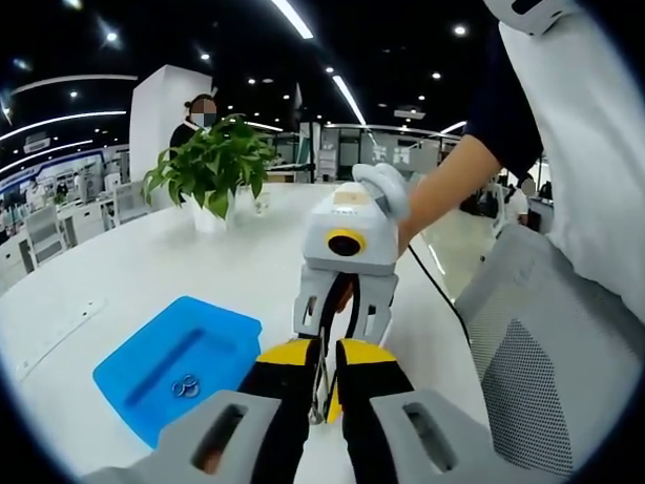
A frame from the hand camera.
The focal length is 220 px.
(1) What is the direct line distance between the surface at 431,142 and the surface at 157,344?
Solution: Around 6306 mm, point to point.
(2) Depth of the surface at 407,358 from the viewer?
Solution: The camera is 218 mm from the surface at 407,358.
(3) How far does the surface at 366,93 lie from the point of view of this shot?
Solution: About 4032 mm from the camera.
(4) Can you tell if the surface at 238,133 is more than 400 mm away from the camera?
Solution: Yes.
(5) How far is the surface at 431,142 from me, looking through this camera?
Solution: It's 4950 mm away.
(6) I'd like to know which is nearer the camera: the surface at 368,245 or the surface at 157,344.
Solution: The surface at 368,245, it seems.
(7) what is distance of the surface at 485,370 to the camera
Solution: It's 188 mm away.
